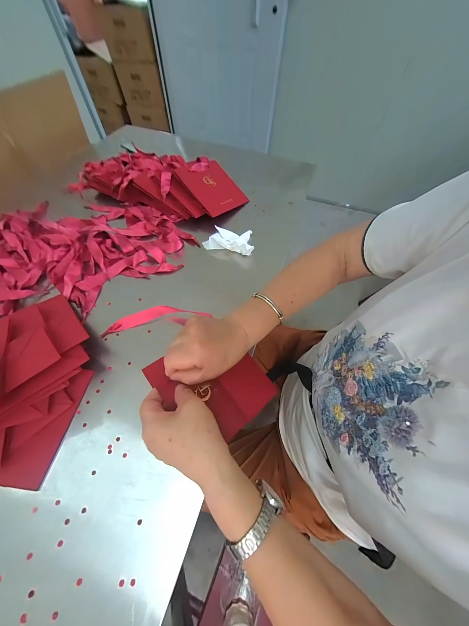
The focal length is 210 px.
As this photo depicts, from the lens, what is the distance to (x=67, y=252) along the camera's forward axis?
0.412 m

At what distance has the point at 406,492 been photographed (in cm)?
16.3

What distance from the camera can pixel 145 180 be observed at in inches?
19.24

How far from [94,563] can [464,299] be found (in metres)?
0.428

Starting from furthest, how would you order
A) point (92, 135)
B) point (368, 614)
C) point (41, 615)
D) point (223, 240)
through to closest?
1. point (92, 135)
2. point (223, 240)
3. point (41, 615)
4. point (368, 614)

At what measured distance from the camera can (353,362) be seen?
0.252 meters

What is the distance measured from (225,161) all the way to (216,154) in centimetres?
4.5

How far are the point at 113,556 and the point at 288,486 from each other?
0.920 ft

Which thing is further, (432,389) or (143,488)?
(143,488)

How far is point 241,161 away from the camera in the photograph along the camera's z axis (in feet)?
2.753

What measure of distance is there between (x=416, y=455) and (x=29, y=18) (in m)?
1.791

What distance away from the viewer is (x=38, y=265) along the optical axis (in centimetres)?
39.6

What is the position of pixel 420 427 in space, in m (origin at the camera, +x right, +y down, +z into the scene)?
(0.153, 0.093, 0.173)

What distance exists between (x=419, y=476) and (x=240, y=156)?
98.0 cm

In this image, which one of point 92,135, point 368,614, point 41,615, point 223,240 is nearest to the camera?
point 368,614

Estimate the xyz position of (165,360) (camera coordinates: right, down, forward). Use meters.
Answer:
(-0.082, 0.057, 0.252)

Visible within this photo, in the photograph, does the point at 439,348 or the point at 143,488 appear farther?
the point at 143,488

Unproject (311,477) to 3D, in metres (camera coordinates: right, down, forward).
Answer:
(0.113, 0.243, 0.312)

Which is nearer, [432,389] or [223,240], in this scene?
[432,389]

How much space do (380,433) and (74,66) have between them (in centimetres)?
177.0

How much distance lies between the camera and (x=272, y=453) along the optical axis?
16.80 inches

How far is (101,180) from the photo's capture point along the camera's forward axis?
0.517 m

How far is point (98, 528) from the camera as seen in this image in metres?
0.234
